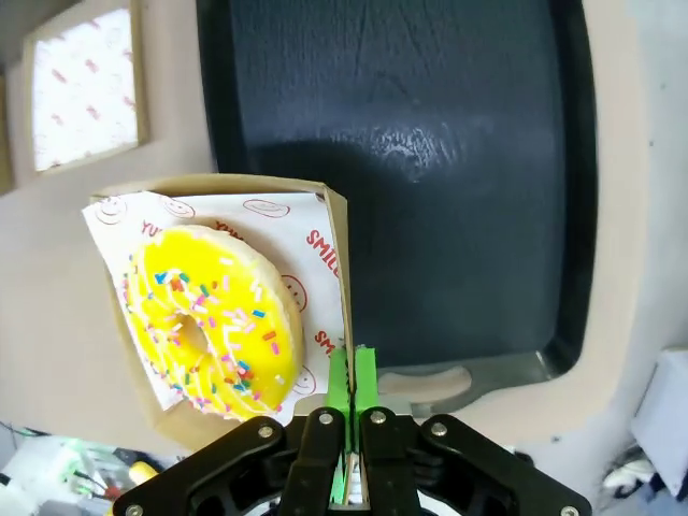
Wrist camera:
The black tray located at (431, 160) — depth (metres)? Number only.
0.278
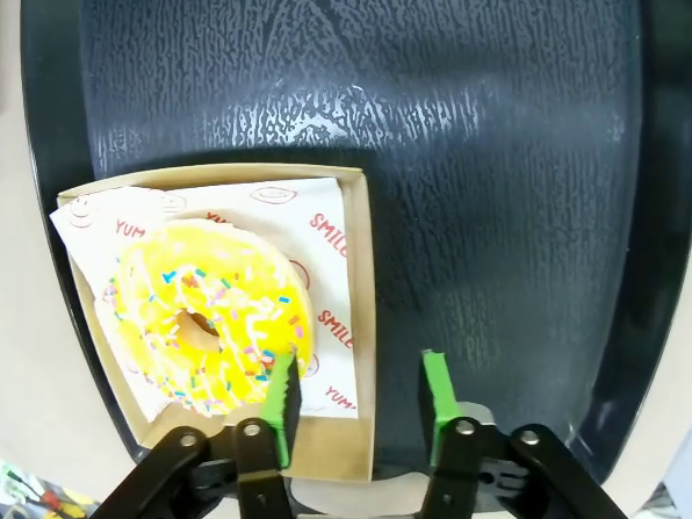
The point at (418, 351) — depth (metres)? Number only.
0.192
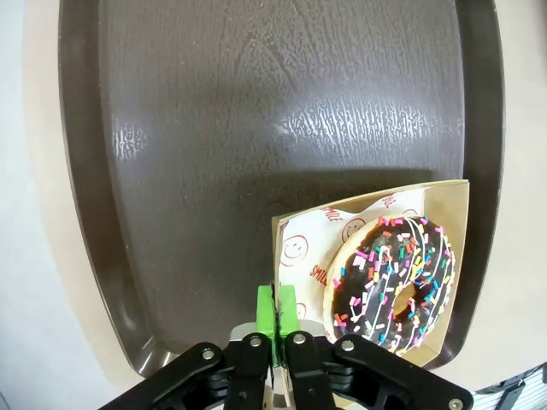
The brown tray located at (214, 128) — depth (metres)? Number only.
0.188
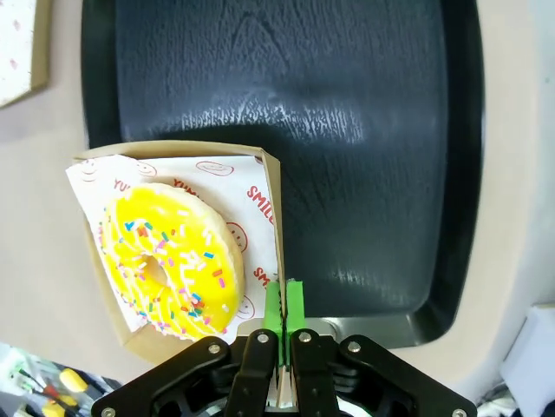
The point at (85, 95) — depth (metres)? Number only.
0.191
